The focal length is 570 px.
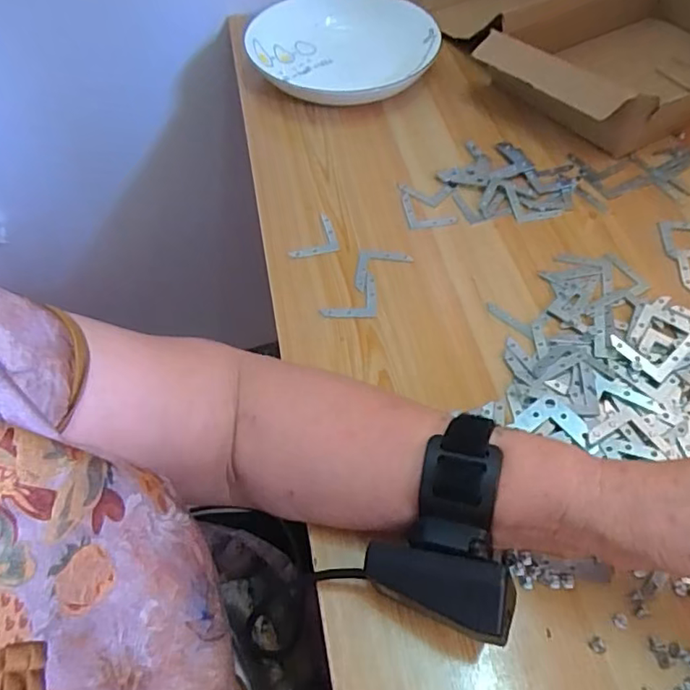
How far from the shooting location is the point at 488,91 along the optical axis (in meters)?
0.569

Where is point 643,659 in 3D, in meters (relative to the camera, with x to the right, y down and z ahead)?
(0.151, 0.159, 0.290)

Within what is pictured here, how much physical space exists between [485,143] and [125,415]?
42.9cm

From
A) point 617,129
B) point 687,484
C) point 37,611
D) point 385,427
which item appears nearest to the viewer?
point 37,611

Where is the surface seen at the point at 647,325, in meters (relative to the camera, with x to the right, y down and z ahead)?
(0.217, -0.014, 0.402)

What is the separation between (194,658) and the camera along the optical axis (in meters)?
0.217

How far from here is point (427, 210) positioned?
484 mm

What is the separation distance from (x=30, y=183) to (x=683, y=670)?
3.287ft

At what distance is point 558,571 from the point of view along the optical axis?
1.024 feet

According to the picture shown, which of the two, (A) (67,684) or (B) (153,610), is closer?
(A) (67,684)

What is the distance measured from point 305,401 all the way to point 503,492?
10.9 cm

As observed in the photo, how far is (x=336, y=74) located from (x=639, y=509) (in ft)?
1.873

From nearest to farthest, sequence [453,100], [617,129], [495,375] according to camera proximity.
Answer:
[495,375] → [617,129] → [453,100]

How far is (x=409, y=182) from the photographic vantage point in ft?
1.643

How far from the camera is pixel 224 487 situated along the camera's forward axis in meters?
0.330

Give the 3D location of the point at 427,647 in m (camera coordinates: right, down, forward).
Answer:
(0.042, 0.156, 0.296)

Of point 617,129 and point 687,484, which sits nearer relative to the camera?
point 687,484

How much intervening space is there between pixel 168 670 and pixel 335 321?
0.831ft

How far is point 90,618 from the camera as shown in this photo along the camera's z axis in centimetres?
19.2

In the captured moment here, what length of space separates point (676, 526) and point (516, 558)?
10.3 cm

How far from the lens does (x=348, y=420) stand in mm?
293

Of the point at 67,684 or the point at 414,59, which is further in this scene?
the point at 414,59

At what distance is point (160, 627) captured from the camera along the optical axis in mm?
210
